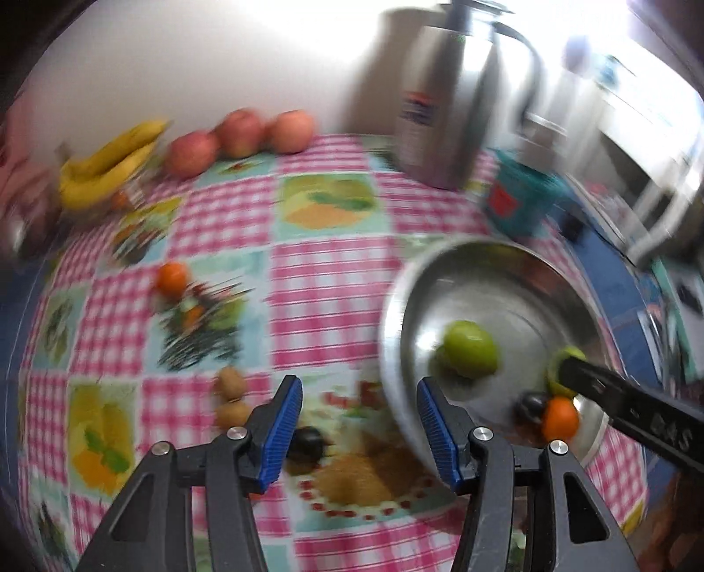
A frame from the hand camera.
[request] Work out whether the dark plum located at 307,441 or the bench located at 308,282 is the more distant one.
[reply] The bench
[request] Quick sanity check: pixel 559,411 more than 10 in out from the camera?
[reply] No
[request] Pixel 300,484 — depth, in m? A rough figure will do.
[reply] Roughly 0.15 m
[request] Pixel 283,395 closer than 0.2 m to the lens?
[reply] Yes
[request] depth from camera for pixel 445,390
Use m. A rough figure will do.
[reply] Roughly 0.19 m
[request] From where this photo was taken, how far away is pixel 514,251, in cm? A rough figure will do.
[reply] Roughly 23 cm
